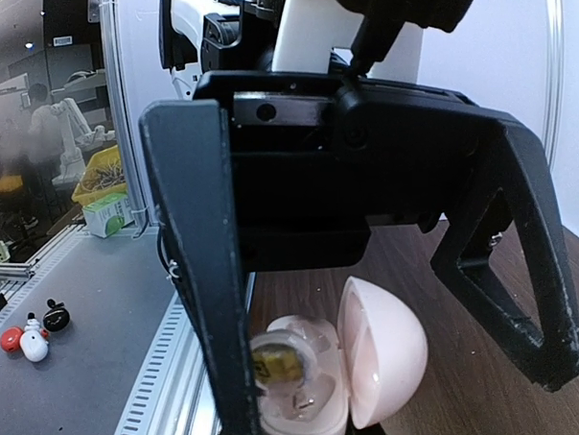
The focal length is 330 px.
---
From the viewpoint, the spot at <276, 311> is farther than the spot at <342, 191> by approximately 34 cm.
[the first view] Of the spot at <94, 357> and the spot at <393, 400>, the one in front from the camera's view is the spot at <393, 400>.
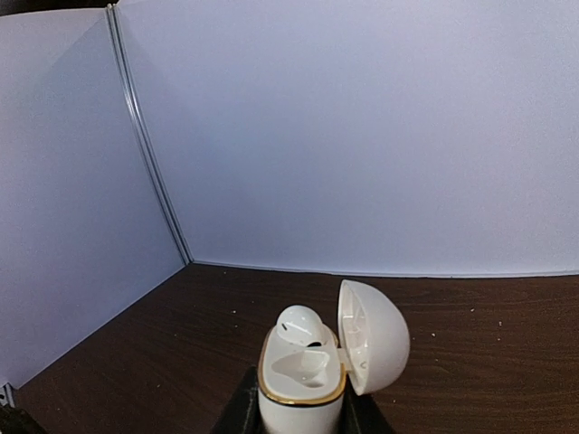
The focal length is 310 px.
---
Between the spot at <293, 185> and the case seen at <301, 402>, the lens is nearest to the case seen at <301, 402>.
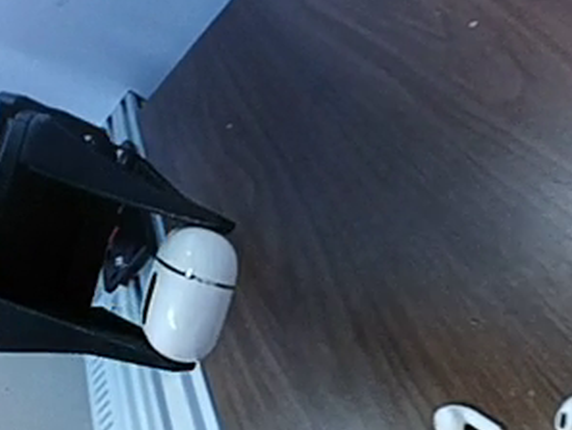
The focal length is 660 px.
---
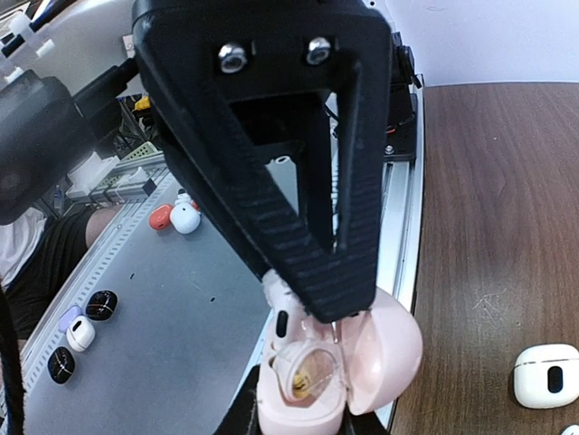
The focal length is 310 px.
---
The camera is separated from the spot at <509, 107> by 38 cm.
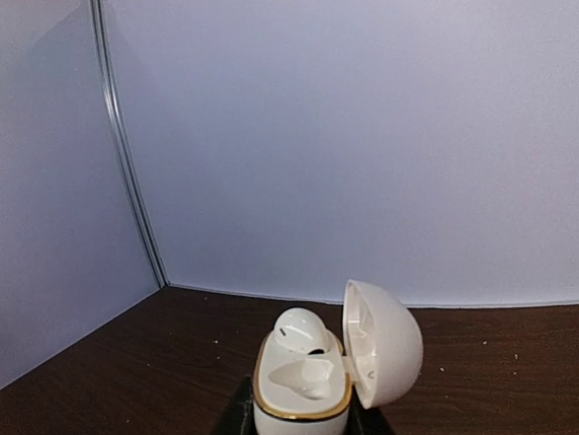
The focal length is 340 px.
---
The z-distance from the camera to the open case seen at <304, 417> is 6 cm.
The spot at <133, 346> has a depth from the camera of 65 cm.
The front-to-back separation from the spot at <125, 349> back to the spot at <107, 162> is 23 cm.
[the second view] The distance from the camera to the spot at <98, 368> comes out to 52 cm.
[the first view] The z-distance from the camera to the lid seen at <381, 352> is 6 cm.
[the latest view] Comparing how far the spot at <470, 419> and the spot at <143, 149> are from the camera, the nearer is the spot at <470, 419>.
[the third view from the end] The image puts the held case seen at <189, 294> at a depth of 20 cm.
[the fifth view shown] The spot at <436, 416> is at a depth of 35 cm.
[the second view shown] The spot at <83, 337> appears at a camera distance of 68 cm.
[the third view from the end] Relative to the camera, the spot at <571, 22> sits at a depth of 33 cm.
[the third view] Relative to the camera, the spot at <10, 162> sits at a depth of 23 cm.
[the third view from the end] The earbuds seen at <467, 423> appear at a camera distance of 28 cm.
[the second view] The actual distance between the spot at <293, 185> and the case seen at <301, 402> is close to 63 cm.
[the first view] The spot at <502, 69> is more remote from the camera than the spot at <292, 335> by 49 cm.
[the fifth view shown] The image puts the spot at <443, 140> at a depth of 51 cm.
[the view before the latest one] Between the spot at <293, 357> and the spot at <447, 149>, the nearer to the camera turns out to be the spot at <293, 357>.
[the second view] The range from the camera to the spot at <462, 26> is 39 cm.
